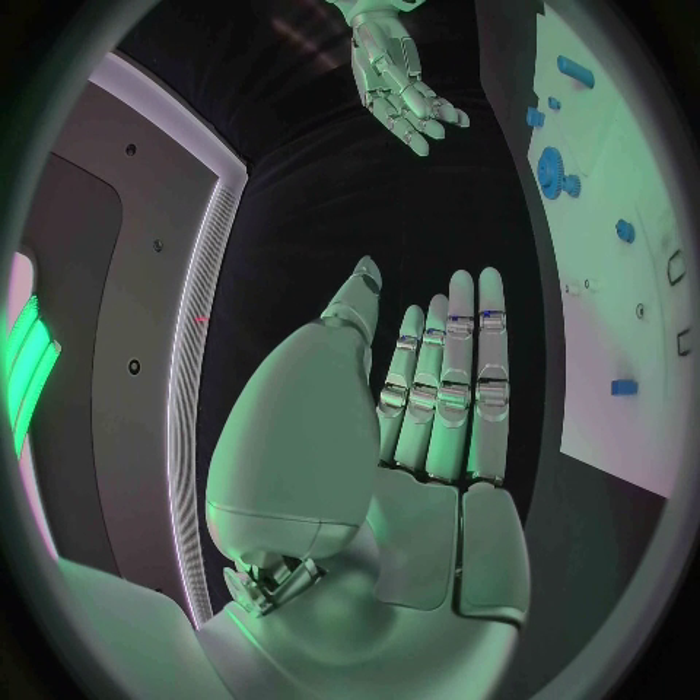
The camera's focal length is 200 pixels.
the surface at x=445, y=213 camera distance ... 0.53 m.
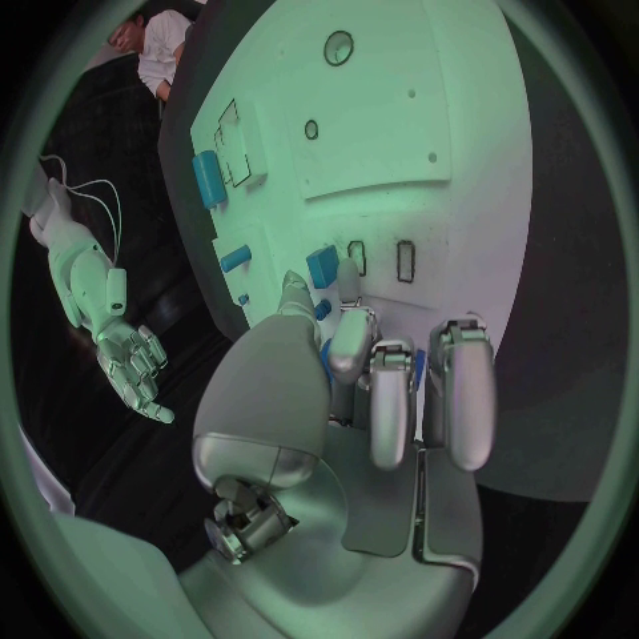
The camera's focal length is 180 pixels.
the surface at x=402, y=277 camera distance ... 0.12 m.
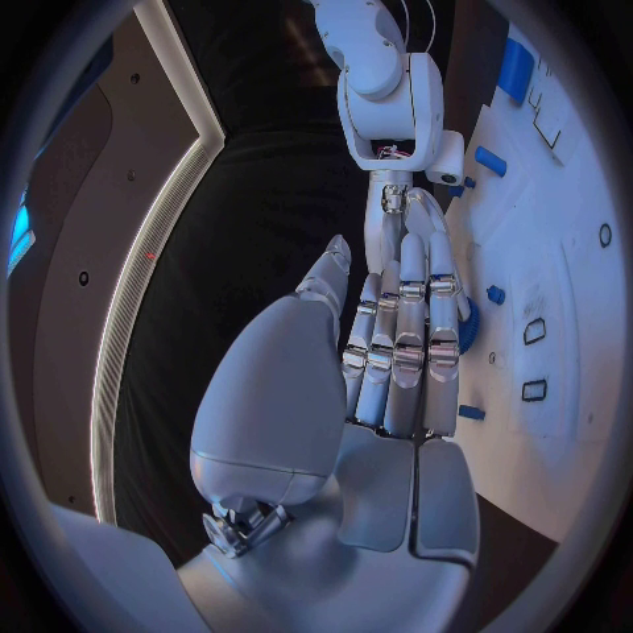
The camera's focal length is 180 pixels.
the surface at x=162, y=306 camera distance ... 0.83 m.
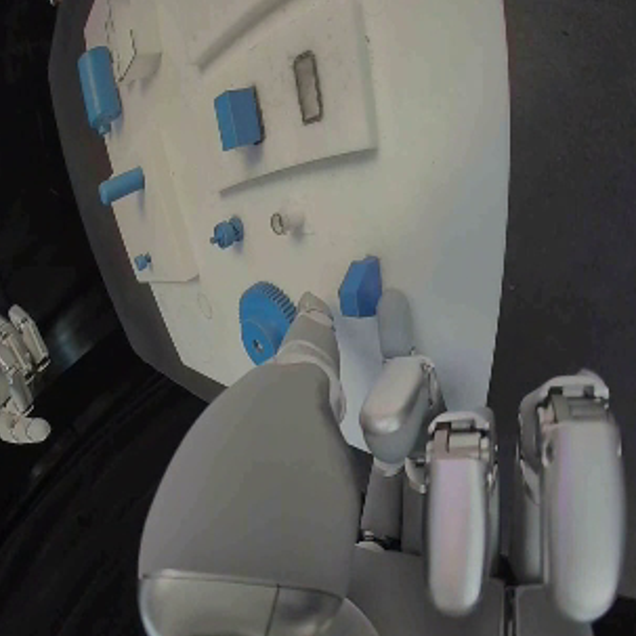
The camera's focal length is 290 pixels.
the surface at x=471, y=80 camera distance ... 0.09 m.
